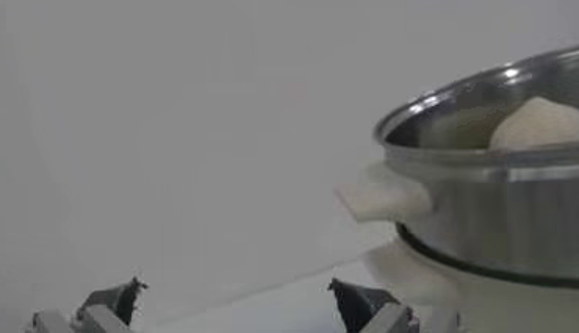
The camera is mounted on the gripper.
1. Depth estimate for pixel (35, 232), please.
61.1 cm
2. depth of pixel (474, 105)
46.6 cm
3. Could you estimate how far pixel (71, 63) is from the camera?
58.5 cm
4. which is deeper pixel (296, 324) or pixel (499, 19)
pixel (499, 19)
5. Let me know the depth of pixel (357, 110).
67.7 cm
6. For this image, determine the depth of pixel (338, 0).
64.4 cm
